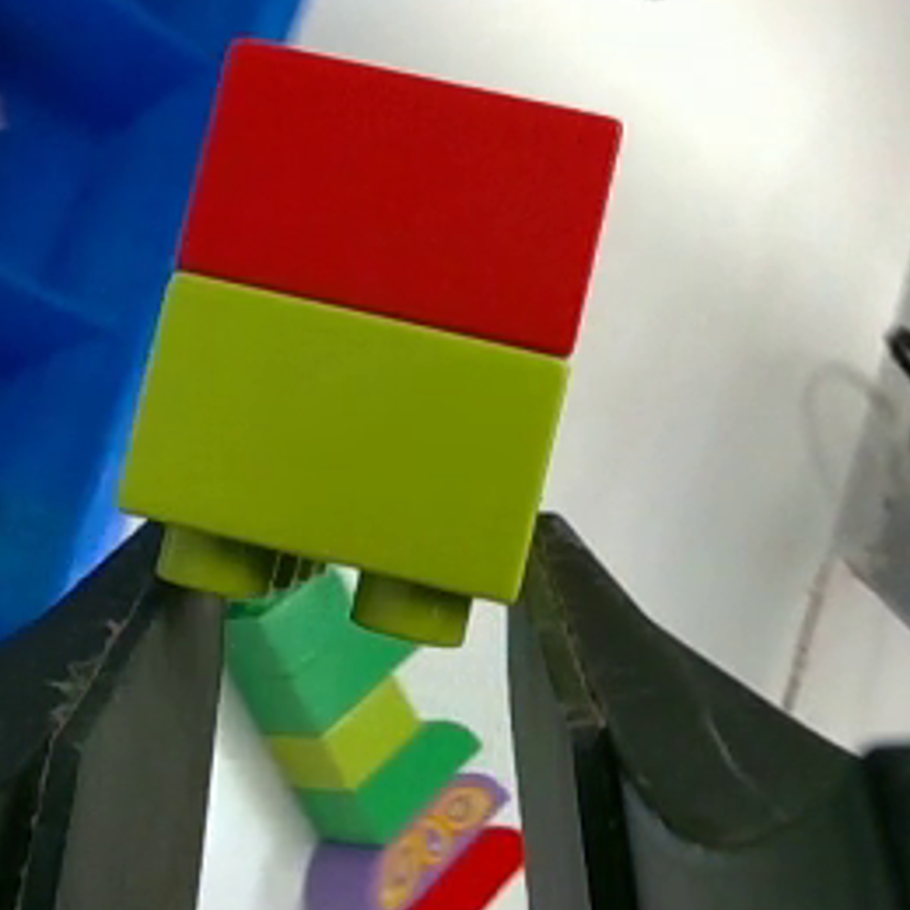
Turning the image 90 degrees clockwise, in which half would the yellow-green brick at (309, 428) land, bottom or top?
A: top
B: bottom
Answer: A
With y pointing up, when moving the mouse from the yellow-green brick at (309, 428) to the purple brick at (362, 890), is the vertical offset negative or positive?
A: positive
B: negative
Answer: B
If a sonar at the camera pinged, whose echo would come back first, the purple brick at (362, 890) or the yellow-green brick at (309, 428)?
A: the yellow-green brick
B: the purple brick
Answer: A
